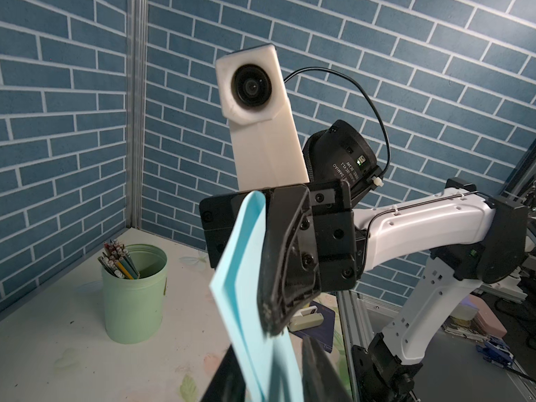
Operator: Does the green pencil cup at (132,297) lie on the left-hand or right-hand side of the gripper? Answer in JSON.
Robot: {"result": "left"}
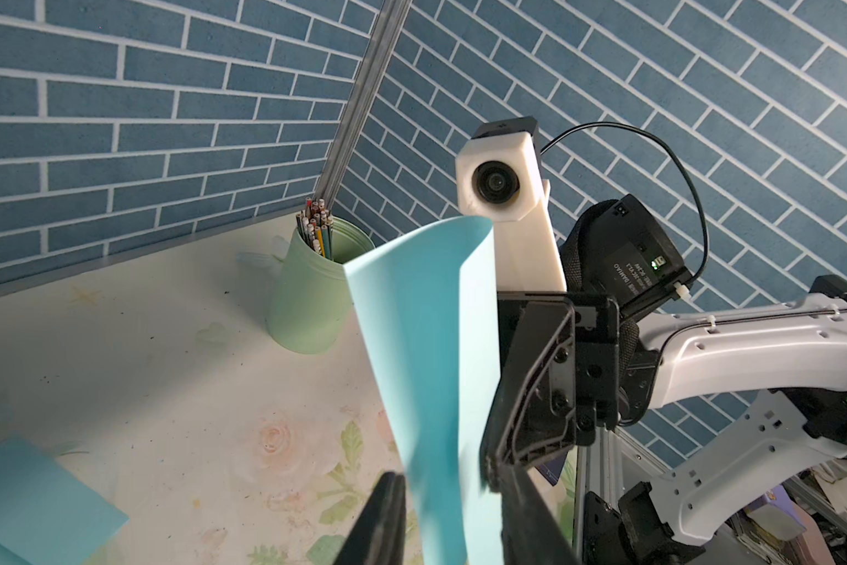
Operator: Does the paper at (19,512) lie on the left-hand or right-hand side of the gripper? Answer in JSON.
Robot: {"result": "left"}
